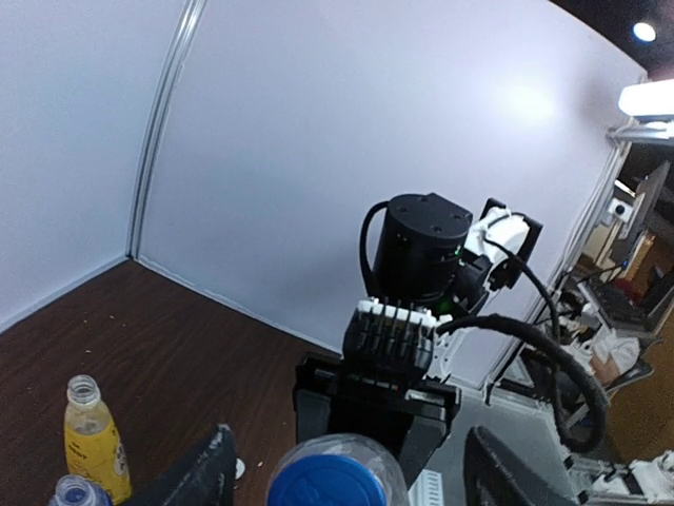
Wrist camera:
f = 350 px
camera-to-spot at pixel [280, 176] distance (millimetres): 750
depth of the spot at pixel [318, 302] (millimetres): 831
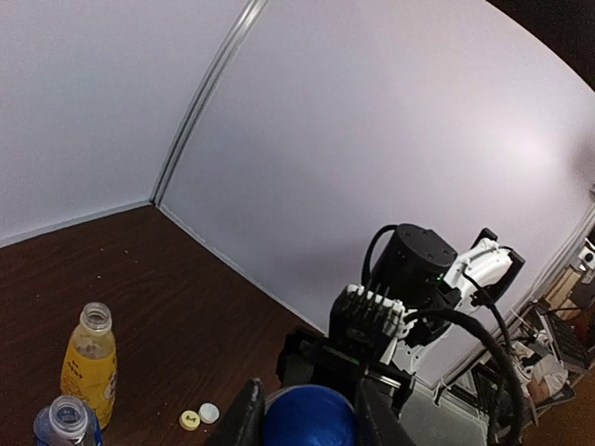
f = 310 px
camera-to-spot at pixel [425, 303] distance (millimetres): 248
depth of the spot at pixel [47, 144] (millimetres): 429
